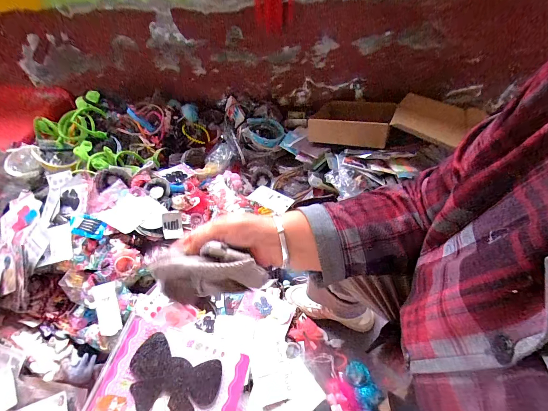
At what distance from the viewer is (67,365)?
69.5cm

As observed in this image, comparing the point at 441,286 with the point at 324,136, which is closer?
the point at 441,286

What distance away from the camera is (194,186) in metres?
1.01

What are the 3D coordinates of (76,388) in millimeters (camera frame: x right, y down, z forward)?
(-494, 458, 694)

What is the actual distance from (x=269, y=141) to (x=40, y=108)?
52.65 inches

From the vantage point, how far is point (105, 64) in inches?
56.75

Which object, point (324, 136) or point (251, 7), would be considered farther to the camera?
point (251, 7)

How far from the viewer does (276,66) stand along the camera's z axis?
1.22 metres

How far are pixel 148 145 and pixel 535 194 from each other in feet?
4.04

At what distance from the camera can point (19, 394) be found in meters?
0.67

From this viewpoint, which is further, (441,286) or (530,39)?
(530,39)

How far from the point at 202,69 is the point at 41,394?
1.30 metres

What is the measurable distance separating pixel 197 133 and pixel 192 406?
1.20 metres

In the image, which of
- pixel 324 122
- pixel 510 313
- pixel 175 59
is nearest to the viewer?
pixel 510 313

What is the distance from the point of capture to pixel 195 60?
1288 mm

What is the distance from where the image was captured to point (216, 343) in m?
0.67

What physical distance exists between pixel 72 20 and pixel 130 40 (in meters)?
0.24

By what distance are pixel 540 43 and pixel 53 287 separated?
6.011 ft

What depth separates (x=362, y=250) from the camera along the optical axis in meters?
0.33

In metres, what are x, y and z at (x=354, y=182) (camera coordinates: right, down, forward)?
(0.251, -0.071, 0.866)

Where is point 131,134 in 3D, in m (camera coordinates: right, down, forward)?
(-0.590, -0.295, 1.147)

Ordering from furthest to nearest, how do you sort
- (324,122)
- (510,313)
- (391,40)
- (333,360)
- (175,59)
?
(175,59), (391,40), (324,122), (333,360), (510,313)

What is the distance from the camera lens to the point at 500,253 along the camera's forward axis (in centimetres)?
18.8
